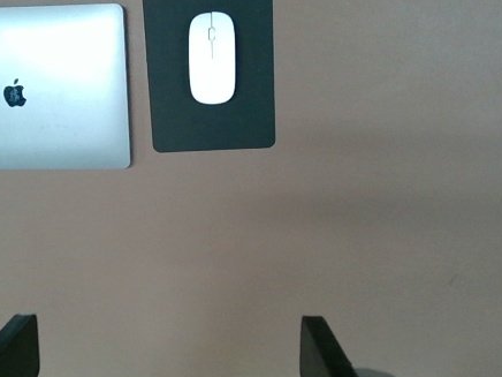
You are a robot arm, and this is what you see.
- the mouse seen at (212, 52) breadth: 5.8 centimeters.
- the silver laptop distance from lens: 59.0 centimeters.
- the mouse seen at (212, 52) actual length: 11.5 centimeters.
